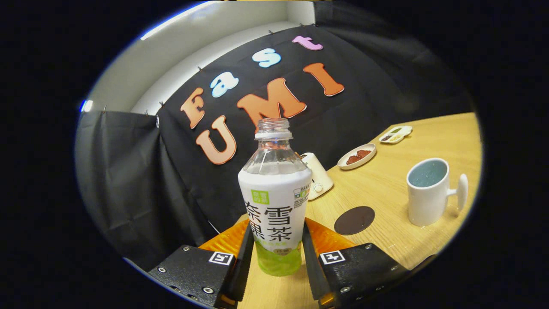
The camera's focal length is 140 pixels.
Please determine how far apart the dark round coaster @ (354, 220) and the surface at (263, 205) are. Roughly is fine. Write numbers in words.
Twenty-one centimetres
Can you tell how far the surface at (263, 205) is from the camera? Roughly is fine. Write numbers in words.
Nine centimetres
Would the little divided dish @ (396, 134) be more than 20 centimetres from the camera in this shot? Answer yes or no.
Yes
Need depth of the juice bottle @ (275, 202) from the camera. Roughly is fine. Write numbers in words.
Nine centimetres
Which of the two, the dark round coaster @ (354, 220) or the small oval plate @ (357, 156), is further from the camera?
The small oval plate
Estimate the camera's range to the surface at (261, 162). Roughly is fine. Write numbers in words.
Ten centimetres
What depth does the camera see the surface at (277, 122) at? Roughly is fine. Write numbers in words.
Ten centimetres
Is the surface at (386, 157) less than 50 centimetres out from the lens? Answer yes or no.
Yes
